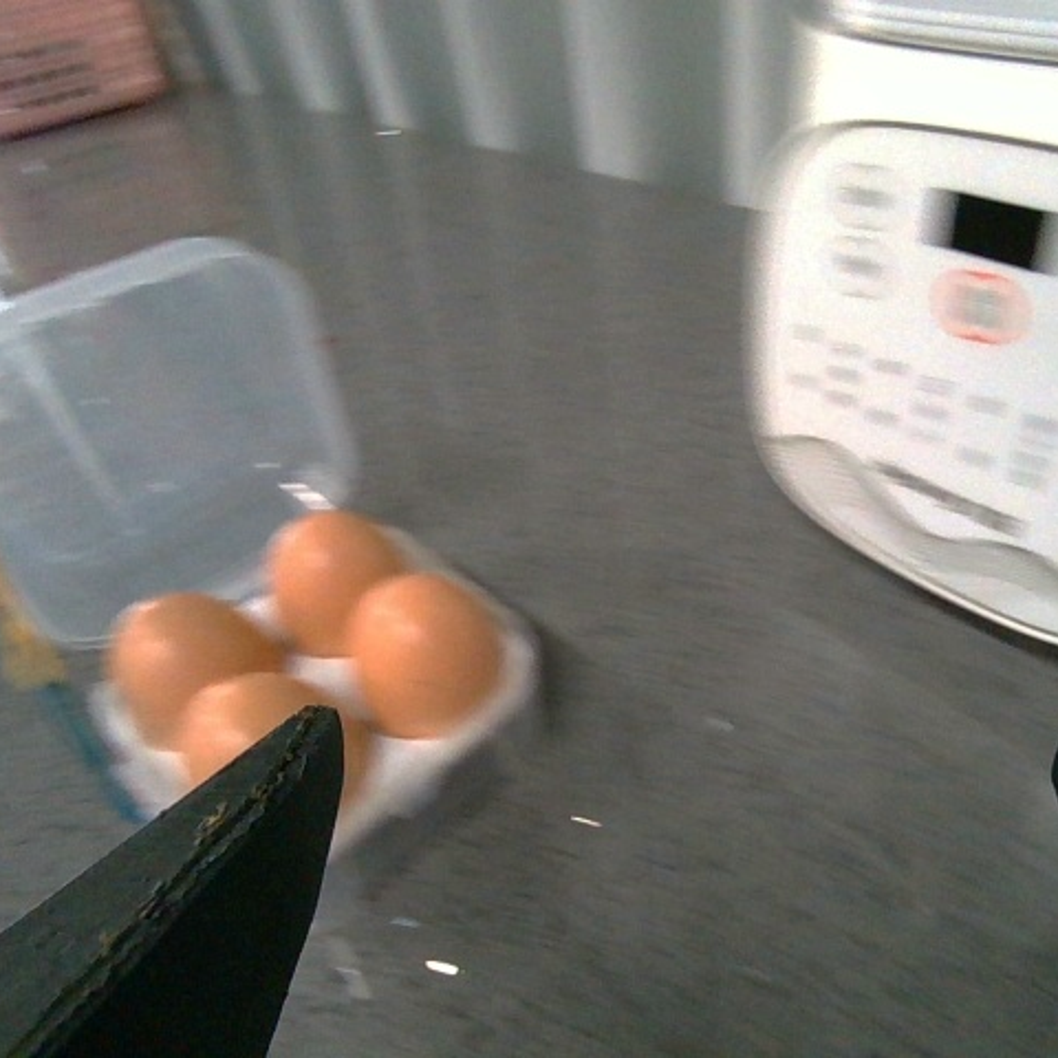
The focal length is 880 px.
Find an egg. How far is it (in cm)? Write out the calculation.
Pixel: (424, 638)
Edge pixels: (406, 574), (447, 729)
Span in the image = √((447 − 406)² + (729 − 574)²) = 160 px
Actual span ≈ 4.3 cm
Distance = focal length × actual span ÷ span in the image = 880 × 4.3 ÷ 160 = 23.6 cm
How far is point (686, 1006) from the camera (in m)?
0.200
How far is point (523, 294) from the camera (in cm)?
51.0
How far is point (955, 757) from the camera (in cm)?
24.3
